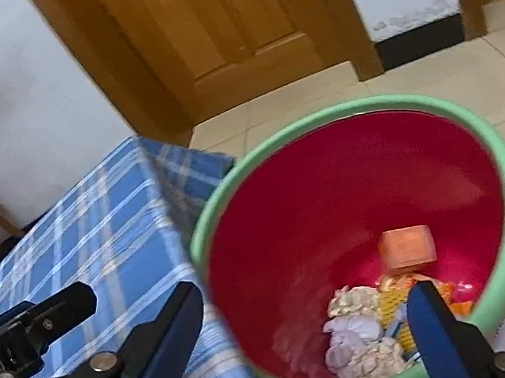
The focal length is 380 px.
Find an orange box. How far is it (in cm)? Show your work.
Position in the image: (409, 247)
Opposite edges: (403, 228), (411, 271)
Apparent span = √((411 - 403)² + (271 - 228)²) = 44 px
True span ≈ 5.0 cm
Depth = focal length × true span / apparent span = 380 × 5.0 / 44 = 43.2 cm
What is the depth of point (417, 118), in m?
0.287
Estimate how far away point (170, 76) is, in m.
1.516
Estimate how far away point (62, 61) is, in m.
1.159
